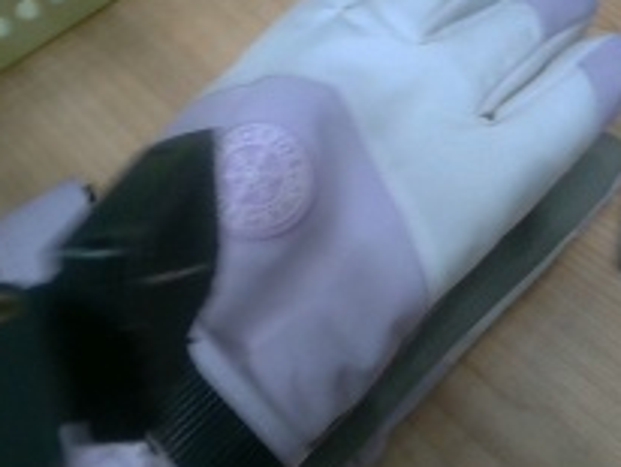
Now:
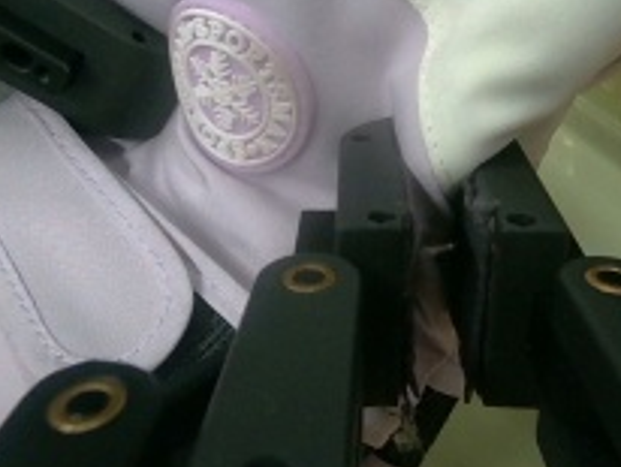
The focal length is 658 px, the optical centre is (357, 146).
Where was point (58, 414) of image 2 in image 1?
on the gripper
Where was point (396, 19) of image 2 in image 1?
out of view
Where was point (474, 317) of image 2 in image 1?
on the gripper
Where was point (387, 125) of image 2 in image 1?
out of view
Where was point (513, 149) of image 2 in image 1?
on the gripper
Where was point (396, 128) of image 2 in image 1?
out of view
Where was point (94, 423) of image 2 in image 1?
on the gripper
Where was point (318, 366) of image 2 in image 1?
on the gripper
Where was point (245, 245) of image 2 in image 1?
out of view
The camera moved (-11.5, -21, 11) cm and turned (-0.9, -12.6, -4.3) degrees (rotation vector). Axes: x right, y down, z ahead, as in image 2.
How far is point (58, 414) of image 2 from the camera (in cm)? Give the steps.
Same point in image 1: it moves with the camera, so can't triangulate
Depth by eye ≈ 5.4 cm
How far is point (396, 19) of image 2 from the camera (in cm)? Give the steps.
Same point in image 1: out of view, so can't triangulate
Depth by eye ≈ 9.5 cm
